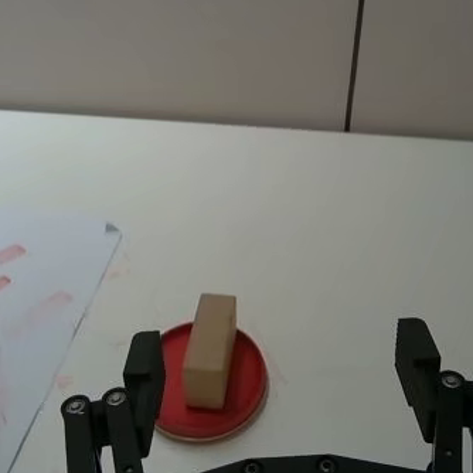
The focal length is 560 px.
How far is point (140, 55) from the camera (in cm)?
45.3
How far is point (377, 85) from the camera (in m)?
0.447
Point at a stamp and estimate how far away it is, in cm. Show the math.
Location: (211, 349)
Edge pixels: (201, 408), (218, 295)
Apparent span = √((218 - 201)² + (408 - 295)²) = 114 px
Actual span ≈ 5.4 cm
Distance = focal length × actual span / apparent span = 560 × 5.4 / 114 = 26.5 cm
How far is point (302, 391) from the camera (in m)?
0.285
